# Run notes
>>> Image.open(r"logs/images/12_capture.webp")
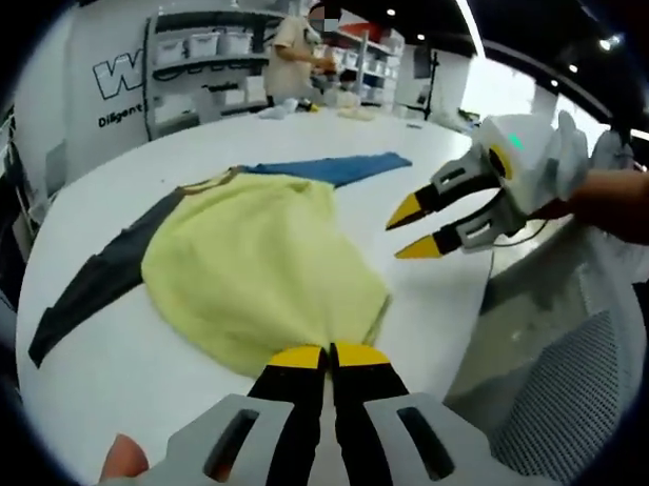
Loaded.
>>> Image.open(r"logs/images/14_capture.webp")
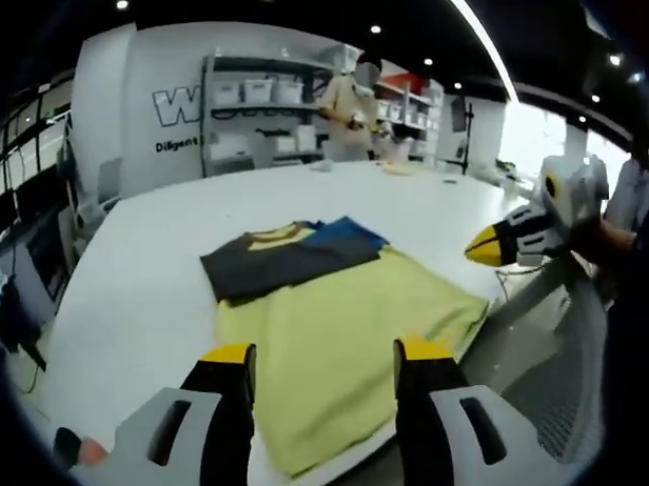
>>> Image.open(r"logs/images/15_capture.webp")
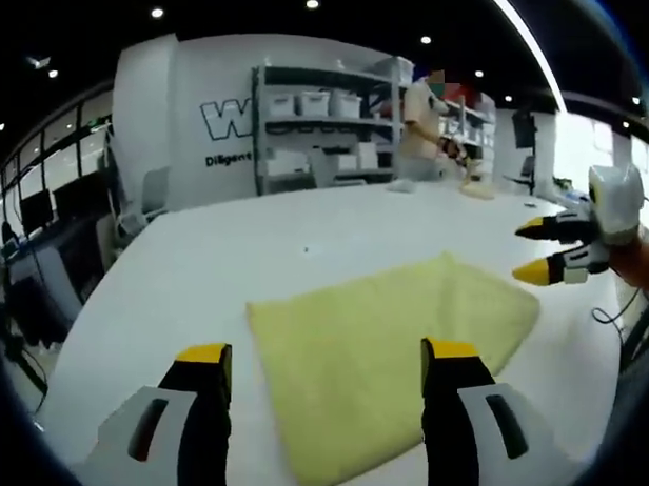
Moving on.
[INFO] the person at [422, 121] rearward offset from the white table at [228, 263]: 85.6 cm
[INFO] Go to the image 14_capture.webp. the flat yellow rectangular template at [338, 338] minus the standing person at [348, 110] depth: -125.5 cm
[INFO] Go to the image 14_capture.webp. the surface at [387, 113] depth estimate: 296.2 cm
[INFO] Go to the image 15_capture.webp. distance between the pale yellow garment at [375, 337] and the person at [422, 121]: 150.5 cm
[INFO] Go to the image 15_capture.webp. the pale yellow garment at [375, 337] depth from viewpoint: 22.0 cm
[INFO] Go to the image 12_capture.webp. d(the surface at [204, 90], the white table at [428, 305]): 212.9 cm
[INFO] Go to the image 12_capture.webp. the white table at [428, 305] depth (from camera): 21.4 cm
